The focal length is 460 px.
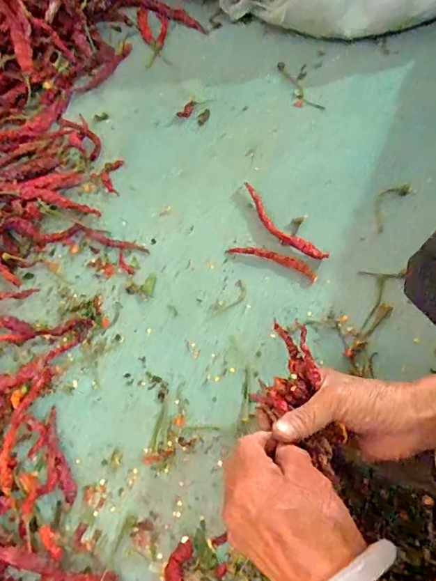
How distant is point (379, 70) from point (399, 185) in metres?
0.176

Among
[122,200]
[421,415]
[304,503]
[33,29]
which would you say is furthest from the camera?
[33,29]

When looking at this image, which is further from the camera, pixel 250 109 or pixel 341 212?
pixel 250 109

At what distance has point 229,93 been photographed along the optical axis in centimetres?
56.6

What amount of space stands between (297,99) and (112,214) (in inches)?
10.42

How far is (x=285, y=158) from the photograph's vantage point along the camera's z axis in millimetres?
527

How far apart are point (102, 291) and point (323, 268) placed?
8.82 inches

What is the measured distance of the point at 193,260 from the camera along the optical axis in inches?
18.63

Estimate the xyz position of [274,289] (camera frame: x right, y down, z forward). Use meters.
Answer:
(0.055, -0.001, 0.451)

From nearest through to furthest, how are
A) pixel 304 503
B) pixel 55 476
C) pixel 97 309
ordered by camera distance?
1. pixel 304 503
2. pixel 55 476
3. pixel 97 309

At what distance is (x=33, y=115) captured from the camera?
570 millimetres

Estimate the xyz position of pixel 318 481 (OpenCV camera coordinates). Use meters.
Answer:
(0.058, 0.109, 0.261)

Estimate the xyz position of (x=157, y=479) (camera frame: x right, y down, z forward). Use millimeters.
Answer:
(-51, 160, 386)

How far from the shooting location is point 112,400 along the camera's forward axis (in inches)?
16.45

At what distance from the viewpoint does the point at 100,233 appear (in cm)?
49.5

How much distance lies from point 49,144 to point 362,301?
0.402 m

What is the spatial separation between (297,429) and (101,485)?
186mm

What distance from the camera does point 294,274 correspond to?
0.456 meters

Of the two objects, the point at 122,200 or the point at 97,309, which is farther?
the point at 122,200

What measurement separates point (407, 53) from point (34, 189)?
1.570ft

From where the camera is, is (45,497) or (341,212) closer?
(45,497)

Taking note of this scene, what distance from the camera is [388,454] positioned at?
0.321 meters

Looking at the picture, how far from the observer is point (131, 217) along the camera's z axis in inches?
19.83
